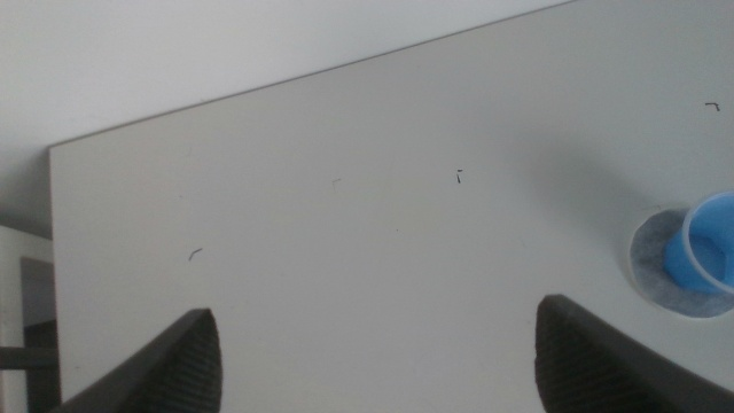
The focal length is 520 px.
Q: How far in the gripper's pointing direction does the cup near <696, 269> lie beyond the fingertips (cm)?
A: Close to 21.5 centimeters.
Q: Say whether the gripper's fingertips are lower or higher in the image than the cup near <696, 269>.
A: The gripper's fingertips are lower in the image.
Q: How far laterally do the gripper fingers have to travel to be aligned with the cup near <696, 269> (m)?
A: Something like 0.220 meters to the right.
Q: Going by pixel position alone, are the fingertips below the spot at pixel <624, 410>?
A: No.
